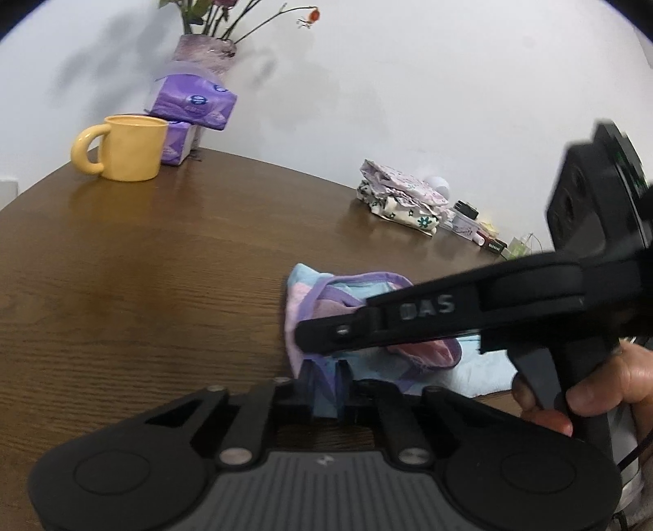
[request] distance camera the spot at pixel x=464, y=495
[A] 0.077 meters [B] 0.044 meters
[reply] [B] 0.044 meters
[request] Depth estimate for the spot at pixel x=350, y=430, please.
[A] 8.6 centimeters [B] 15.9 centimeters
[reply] [B] 15.9 centimeters
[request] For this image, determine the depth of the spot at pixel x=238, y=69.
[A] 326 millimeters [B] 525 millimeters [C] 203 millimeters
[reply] [B] 525 millimeters
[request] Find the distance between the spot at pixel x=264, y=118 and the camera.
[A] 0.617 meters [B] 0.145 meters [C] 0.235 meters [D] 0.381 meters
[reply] [A] 0.617 meters
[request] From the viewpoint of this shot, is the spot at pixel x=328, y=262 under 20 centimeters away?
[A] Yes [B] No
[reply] [B] No
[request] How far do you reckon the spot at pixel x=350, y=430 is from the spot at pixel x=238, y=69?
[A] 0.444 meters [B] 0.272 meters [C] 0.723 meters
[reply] [C] 0.723 meters
